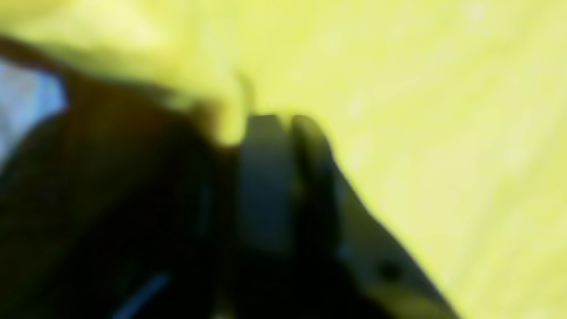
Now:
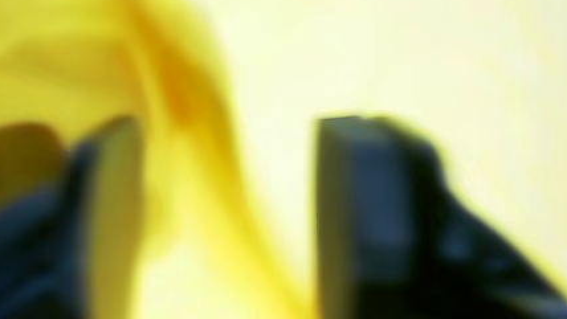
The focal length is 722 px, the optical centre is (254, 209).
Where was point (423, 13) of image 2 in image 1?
out of view
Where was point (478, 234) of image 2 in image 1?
on the gripper
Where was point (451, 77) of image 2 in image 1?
out of view
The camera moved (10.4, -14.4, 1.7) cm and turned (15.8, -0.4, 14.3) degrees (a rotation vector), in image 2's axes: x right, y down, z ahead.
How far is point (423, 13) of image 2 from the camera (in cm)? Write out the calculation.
Match in image 1: out of view, so can't triangulate
Depth: about 29.1 cm
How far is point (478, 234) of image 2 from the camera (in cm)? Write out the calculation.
Match in image 1: it moves with the camera, so can't triangulate
Depth: about 9.0 cm
